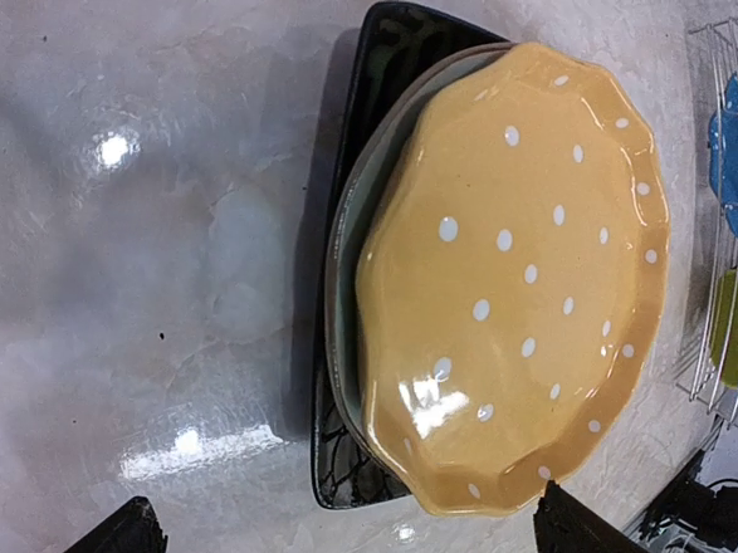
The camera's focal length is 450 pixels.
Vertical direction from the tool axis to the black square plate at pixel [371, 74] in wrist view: Up.
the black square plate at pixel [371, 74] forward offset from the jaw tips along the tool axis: 81 millimetres.
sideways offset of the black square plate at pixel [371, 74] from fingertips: Right 9 millimetres.
